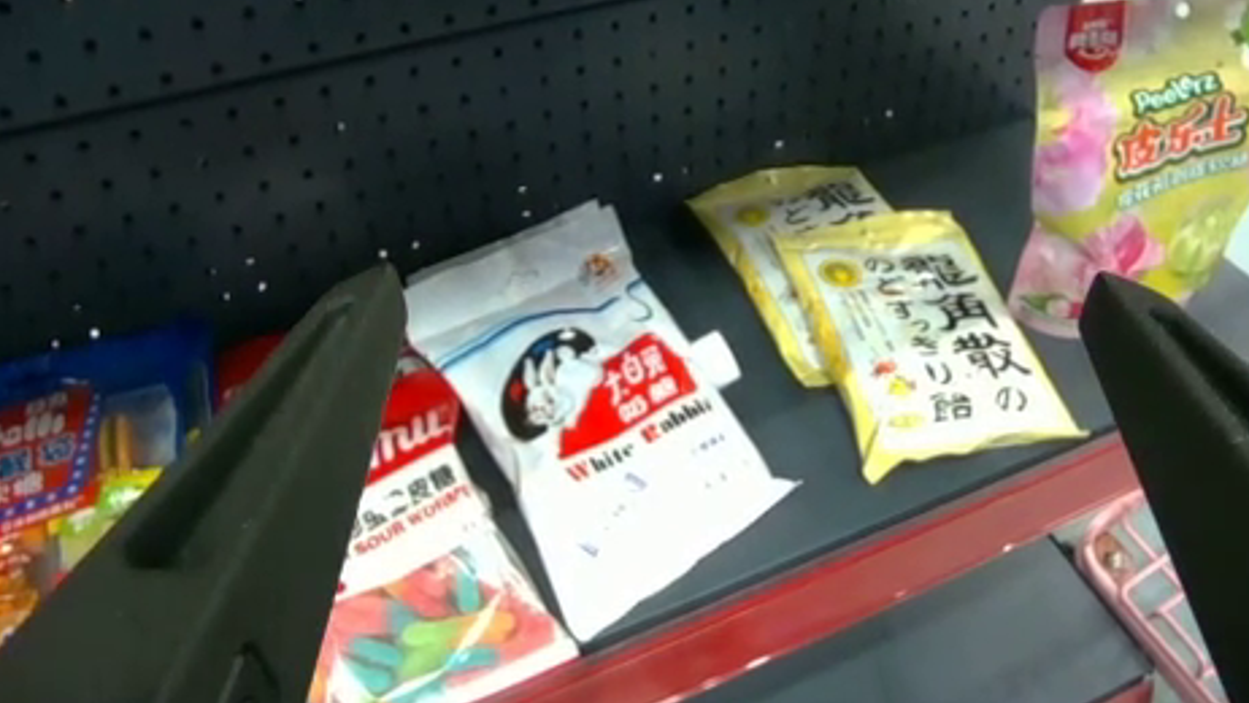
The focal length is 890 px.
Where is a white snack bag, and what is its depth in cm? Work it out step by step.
Pixel: (542, 325)
Opposite edges: (480, 250), (688, 570)
Size in pixels = √((688 − 480)² + (570 − 250)²) = 382 px
True size ≈ 21.8 cm
Depth = focal length × true size ÷ size in pixels = 890 × 21.8 ÷ 382 = 50.8 cm
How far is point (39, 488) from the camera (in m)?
0.452
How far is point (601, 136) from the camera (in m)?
0.585
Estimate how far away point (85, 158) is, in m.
0.464
